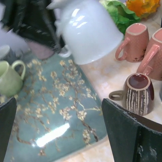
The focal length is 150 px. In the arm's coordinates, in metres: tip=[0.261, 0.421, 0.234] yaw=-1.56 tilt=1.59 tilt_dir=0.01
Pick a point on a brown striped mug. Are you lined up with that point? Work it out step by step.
Brown striped mug: at (139, 89)
Where the gripper would land, going straight down: (92, 156)
Error right in the image ≈ 0.112 m
Error up in the image ≈ 0.081 m
Image right, in the arm's axes = (cos(yaw), sin(yaw)) = (cos(-1.56), sin(-1.56)) = (0.011, -1.000)
Image up, in the arm's axes = (-sin(yaw), cos(yaw)) = (1.000, 0.011)
Move = error right · image right + error up · image up = 0.112 · (0.011, -1.000) + 0.081 · (1.000, 0.011) = (0.082, -0.111) m
Target = tip + move = (0.261, 0.421) + (0.082, -0.111) = (0.343, 0.310) m
Length of the move = √(0.082² + (-0.111)²) = 0.138 m
Lined up (within 0.02 m)? 0.138 ≥ 0.02, so no
